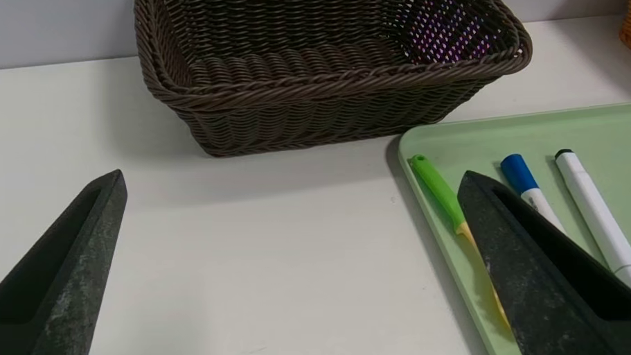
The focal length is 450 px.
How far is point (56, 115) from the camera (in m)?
0.44
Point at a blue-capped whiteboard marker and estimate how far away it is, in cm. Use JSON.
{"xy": [513, 165], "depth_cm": 37.2}
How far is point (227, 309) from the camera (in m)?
0.32
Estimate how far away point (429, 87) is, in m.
0.33
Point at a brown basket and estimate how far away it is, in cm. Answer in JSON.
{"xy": [313, 47], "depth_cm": 48.0}
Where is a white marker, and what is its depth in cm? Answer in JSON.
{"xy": [620, 258], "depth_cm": 31.7}
